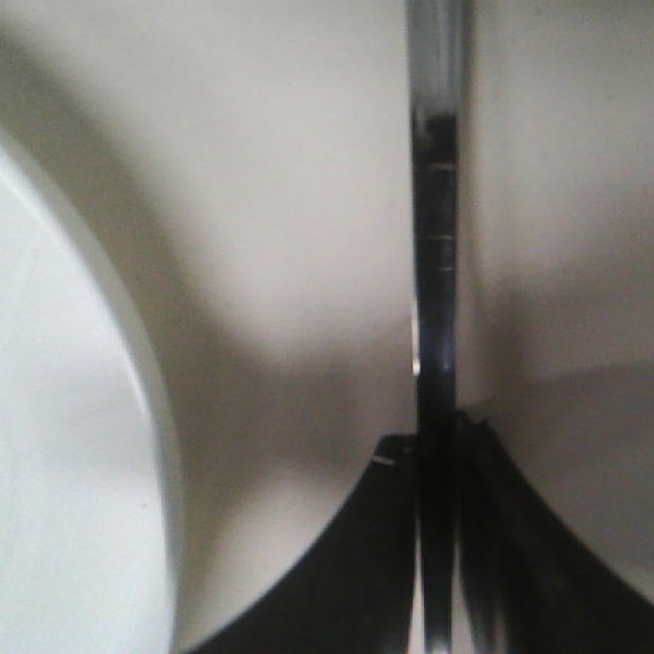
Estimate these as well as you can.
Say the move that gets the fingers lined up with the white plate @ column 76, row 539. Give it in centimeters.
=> left 6.9, then down 1.9
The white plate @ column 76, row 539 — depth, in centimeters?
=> 13.3
